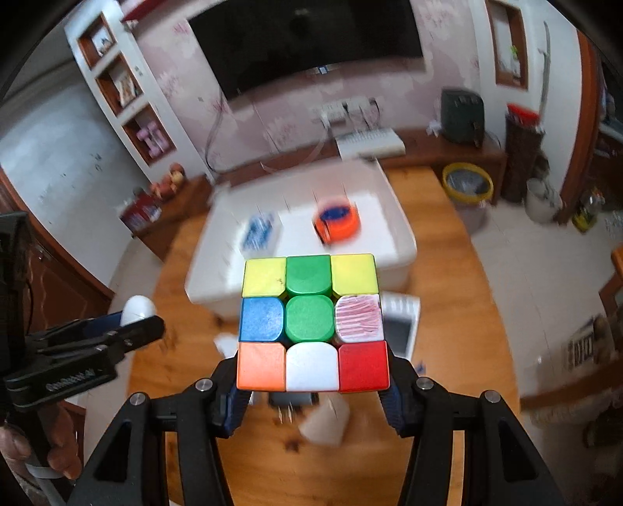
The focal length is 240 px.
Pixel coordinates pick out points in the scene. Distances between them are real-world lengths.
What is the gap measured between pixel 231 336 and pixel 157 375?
176 mm

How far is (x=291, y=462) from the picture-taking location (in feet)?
0.728

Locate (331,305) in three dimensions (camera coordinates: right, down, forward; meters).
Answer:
(0.006, 0.011, 0.087)

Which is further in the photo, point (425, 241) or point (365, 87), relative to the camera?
point (365, 87)

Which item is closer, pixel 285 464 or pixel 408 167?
pixel 285 464

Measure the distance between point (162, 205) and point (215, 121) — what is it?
1.958 feet

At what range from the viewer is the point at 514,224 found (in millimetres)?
1003

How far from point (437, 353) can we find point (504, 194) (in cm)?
139.7

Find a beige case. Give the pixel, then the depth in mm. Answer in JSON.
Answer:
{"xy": [325, 426], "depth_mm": 219}

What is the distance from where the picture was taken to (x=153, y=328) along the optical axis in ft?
0.463

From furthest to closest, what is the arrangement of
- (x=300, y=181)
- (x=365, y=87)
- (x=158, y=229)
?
1. (x=158, y=229)
2. (x=365, y=87)
3. (x=300, y=181)

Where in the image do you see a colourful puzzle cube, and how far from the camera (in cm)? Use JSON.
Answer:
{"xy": [312, 323], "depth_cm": 8.4}

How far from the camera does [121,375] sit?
1.157 metres

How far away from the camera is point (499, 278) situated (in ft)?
2.911

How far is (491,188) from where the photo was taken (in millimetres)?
814

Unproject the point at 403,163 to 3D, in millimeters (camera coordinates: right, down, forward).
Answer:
(405, -515, 967)

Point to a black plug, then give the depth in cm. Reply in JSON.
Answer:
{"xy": [292, 401], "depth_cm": 24.7}

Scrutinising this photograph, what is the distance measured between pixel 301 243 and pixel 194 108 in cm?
129.5

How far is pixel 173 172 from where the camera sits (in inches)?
46.50

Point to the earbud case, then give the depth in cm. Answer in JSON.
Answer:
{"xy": [136, 310], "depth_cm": 14.3}

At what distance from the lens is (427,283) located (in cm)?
30.8
